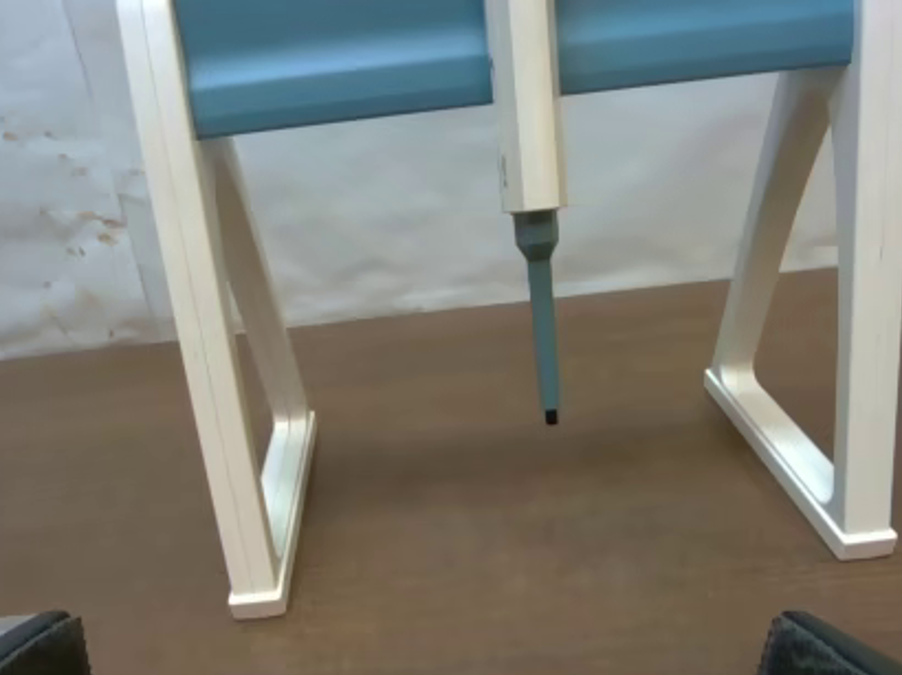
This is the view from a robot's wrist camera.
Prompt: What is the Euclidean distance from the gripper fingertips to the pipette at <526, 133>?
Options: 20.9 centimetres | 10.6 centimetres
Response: 20.9 centimetres

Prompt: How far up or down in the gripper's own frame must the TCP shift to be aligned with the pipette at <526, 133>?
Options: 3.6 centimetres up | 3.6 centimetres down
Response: 3.6 centimetres up

